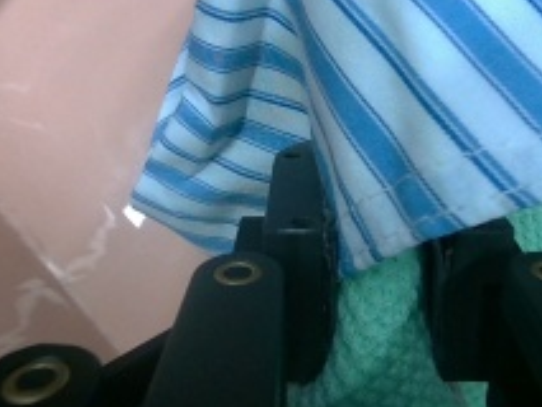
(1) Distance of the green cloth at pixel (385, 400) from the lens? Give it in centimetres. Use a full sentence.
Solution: The camera is separated from the green cloth at pixel (385, 400) by 8.1 cm.
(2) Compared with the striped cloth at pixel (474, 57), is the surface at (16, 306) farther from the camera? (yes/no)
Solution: yes
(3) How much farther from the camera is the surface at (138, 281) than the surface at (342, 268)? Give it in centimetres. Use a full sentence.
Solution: The depth of the surface at (138, 281) exceeds that of the surface at (342, 268) by 10.0 cm.
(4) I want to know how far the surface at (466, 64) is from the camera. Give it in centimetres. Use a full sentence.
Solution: The camera sees the surface at (466, 64) at a depth of 7.7 cm.
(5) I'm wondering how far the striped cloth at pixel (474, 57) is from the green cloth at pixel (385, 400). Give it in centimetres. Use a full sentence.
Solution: The green cloth at pixel (385, 400) and the striped cloth at pixel (474, 57) are 5.2 cm apart.
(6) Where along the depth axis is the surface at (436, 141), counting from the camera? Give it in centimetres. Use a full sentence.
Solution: The camera sees the surface at (436, 141) at a depth of 7.9 cm.
